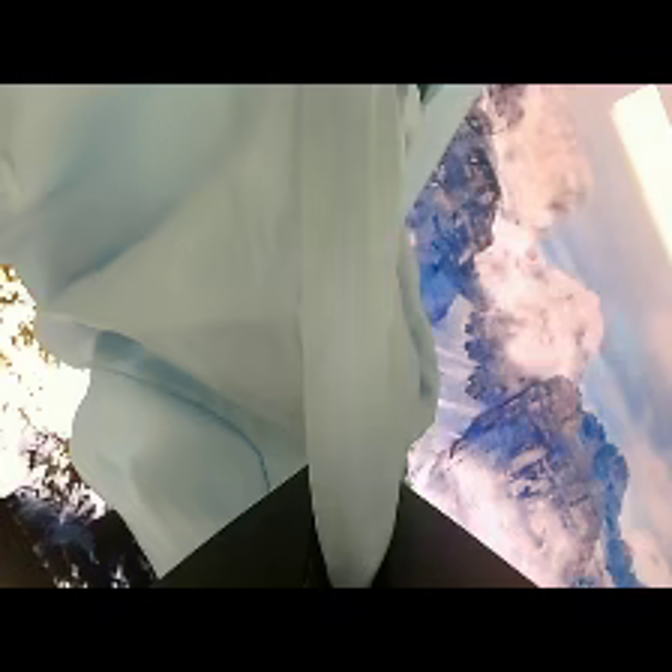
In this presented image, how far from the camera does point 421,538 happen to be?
132mm

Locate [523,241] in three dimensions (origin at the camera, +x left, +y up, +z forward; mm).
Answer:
(-186, 107, 559)

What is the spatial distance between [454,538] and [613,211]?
53.6 cm

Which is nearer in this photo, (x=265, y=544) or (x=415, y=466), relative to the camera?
(x=265, y=544)

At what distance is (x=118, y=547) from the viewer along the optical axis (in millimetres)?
476

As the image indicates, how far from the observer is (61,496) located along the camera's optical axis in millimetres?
463

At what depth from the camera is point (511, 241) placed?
1.825ft

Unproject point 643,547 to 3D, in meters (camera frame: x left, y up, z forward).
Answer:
(-0.314, -0.157, 0.622)

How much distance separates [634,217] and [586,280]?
0.068 metres

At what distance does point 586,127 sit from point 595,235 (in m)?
0.087

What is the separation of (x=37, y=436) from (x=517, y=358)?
0.376 m

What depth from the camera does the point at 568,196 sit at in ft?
1.854

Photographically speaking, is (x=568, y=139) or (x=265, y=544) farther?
(x=568, y=139)

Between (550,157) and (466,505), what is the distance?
0.290 meters

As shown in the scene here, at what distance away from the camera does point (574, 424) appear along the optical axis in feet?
1.939

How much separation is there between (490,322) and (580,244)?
0.104 m

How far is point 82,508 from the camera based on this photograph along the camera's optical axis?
1.533ft

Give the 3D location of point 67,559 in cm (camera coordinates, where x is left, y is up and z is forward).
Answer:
(15.3, -12.6, 46.6)

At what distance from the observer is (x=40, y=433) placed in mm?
456

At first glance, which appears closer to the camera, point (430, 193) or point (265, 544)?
point (265, 544)

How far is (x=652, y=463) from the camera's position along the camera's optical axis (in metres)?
0.617
